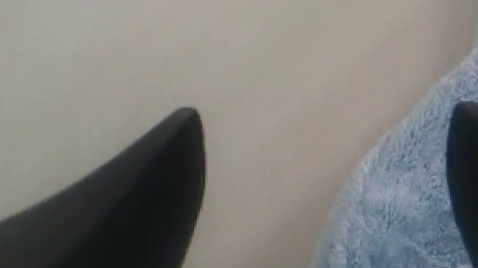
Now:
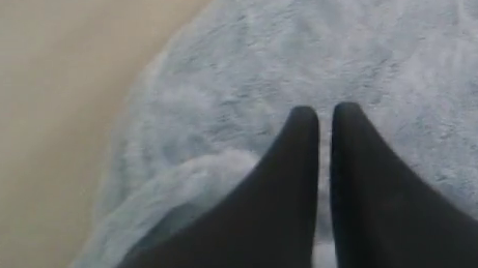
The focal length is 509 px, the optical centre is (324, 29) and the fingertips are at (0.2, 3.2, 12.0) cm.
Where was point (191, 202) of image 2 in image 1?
out of view
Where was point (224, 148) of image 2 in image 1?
[444, 263]
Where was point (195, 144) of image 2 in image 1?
[409, 255]
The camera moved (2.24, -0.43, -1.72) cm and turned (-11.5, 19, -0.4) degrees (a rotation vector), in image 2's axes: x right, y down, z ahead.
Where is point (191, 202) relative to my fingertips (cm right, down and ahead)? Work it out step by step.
Match in image 1: out of view, so can't triangulate
Depth by eye ≈ 19.8 cm
Right of the camera = (x - centre x) × depth / focal length = (191 - 324) × 19.8 / 509 = -5.2 cm
Down from the camera = (y - centre y) × depth / focal length = (202 - 29) × 19.8 / 509 = 6.7 cm
Offset = (right, down, depth) - fingertips = (-5.2, 6.7, 19.8) - (0.2, 3.2, 12.0) = (-5.4, 3.5, 7.8) cm
If I closed now, would that point be between the fingertips? no
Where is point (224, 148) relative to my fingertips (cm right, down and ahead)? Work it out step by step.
Match in image 1: (444, 263)
Lens distortion: small
With the camera's turn undone = (444, 263) rotated by (11.5, -19, 0.4) degrees = (269, 144)
Shift in x = 269 - 224 = 45 px
Pixels from centre = 269 - 324 = -55 px
Depth = (focal length × move right - pixels from centre × move ahead) / shift = (509 × 2.24 - (-55) × (-1.72)) / 45 = (1140.16 - 94.6) / 45 = 1045.56 / 45 = 23.2 cm
Right of the camera = (x - centre x) × depth / focal length = (224 - 324) × 23.2 / 509 = -4.6 cm
Down from the camera = (y - centre y) × depth / focal length = (148 - 29) × 23.2 / 509 = 5.4 cm
Offset = (right, down, depth) - fingertips = (-4.6, 5.4, 23.2) - (0.2, 3.2, 12.0) = (-4.8, 2.2, 11.2) cm
If I closed now, would that point be between the fingertips? no
